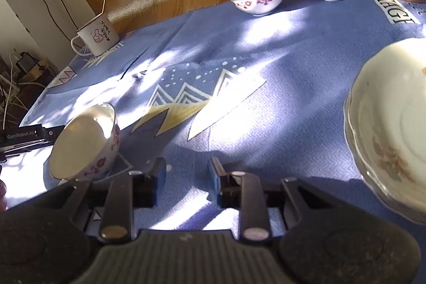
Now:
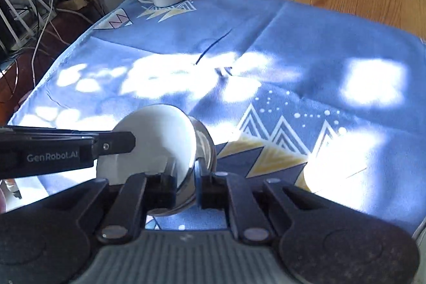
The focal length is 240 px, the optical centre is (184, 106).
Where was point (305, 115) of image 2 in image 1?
[205, 74]
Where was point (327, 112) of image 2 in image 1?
[225, 63]
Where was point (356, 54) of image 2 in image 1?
[254, 15]
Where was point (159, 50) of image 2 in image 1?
[94, 82]
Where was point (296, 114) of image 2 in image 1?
[198, 76]
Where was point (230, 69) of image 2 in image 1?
[145, 71]
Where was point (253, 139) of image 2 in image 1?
[160, 107]
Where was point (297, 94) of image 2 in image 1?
[196, 62]
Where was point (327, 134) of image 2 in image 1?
[226, 77]
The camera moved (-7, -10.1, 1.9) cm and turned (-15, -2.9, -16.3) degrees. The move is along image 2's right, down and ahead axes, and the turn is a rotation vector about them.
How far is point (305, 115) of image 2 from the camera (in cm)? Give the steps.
Same point in image 1: (205, 74)
Lens distortion: too large to triangulate
Estimated depth: about 22.4 cm
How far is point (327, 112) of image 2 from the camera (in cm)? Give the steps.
Same point in image 1: (225, 63)
Lens distortion: too large to triangulate
Estimated depth: about 21.6 cm
